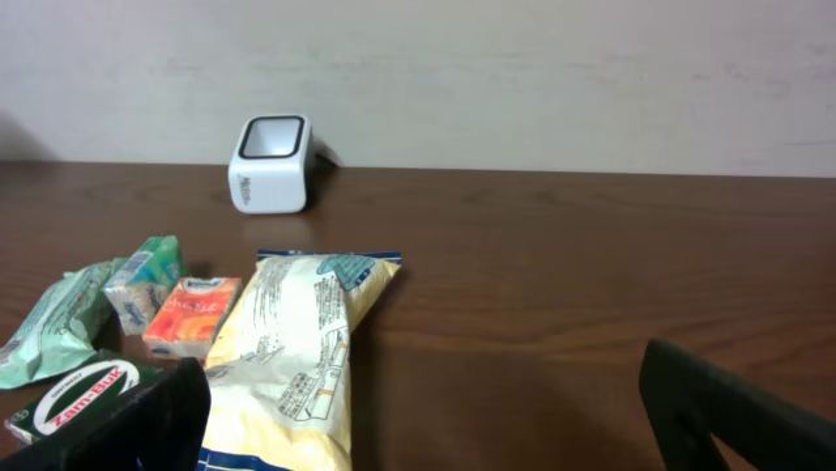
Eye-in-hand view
Q1. Can you tell me the distance from the gripper's fingers to the orange packet at (178,334), in inches?
A1. 10.6in

Q2. What's the distance between the gripper's fingertips and the chip bag at (277,360), in inches?
A2. 7.6in

Q3. Do you need to move left to be aligned with the green packet at (47,348)?
A3. yes

Q4. How far past the fingertips, in the pointing direction, is the green packet at (47,348), in inches?
A4. 6.2in

